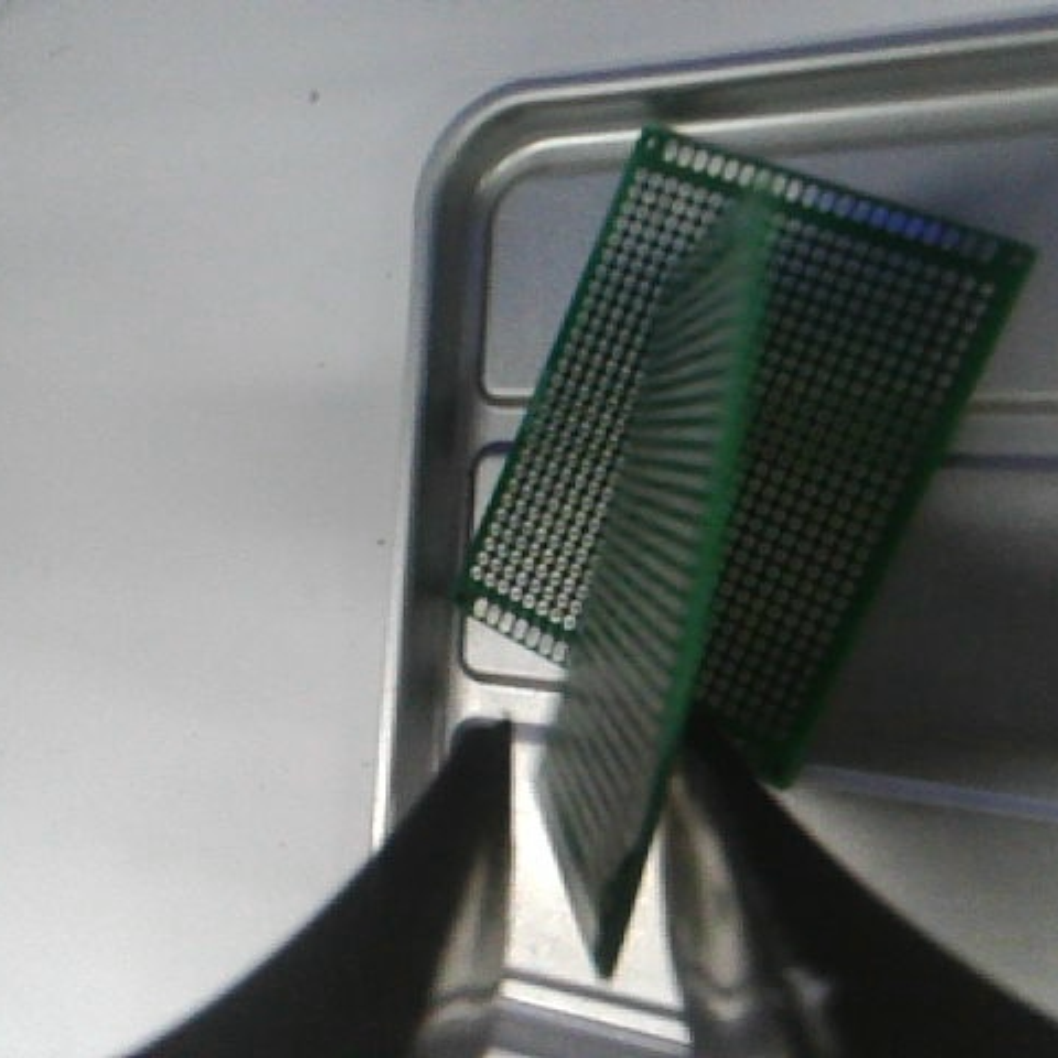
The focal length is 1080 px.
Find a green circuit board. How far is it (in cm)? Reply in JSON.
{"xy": [671, 598], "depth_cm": 10.9}
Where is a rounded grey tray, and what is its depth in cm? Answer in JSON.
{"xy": [444, 265], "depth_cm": 17.8}
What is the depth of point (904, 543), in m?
0.151
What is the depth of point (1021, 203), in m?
0.148
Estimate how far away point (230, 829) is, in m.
0.197
